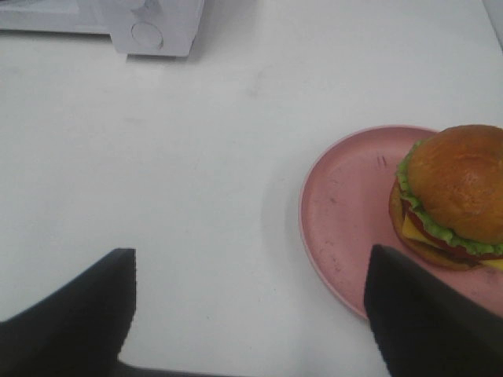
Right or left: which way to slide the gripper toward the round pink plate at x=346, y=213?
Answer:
right
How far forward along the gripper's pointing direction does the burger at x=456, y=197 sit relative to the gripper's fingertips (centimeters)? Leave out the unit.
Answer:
16.4
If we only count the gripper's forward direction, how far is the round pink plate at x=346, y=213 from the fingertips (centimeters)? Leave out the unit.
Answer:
23.6
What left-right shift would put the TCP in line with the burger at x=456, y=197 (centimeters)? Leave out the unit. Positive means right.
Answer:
15.6
